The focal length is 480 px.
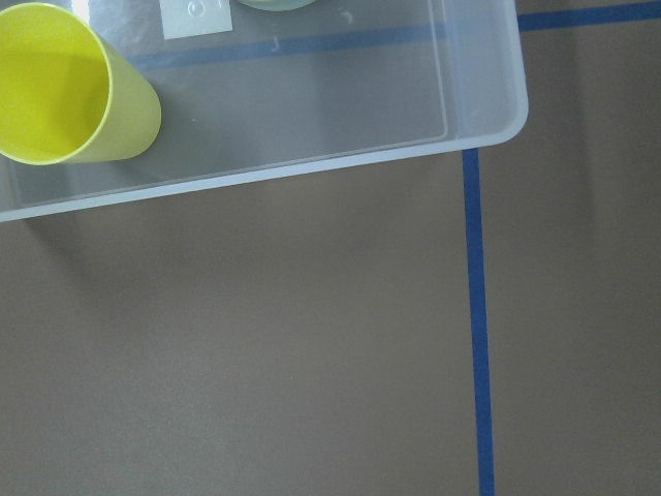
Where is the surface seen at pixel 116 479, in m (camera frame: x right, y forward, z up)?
(-0.151, 0.337, -0.161)

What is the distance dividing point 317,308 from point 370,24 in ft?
0.593

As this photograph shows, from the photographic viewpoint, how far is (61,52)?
269mm

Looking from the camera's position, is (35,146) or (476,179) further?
(476,179)

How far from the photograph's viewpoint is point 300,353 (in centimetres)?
31.9

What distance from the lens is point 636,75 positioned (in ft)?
0.939

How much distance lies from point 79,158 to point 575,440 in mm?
340

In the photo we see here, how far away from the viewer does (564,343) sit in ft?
1.001

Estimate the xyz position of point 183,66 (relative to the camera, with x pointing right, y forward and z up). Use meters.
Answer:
(-0.094, 0.306, 0.118)

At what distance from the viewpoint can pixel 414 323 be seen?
0.311 metres

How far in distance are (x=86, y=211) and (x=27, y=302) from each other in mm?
77

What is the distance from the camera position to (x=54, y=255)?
325mm

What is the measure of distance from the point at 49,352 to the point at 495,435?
30.7 centimetres

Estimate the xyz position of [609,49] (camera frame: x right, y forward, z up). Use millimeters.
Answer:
(167, 286, 121)

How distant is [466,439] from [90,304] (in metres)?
0.267

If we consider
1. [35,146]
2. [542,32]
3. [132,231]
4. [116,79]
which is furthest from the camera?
[132,231]

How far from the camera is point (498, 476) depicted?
1.039 ft

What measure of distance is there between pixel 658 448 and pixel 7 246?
45.1cm

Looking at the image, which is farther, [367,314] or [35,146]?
[367,314]

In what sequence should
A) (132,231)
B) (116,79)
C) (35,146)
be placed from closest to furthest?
(116,79), (35,146), (132,231)

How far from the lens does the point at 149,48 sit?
30.7cm

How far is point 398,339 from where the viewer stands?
313 millimetres

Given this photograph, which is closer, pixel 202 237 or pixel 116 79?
pixel 116 79
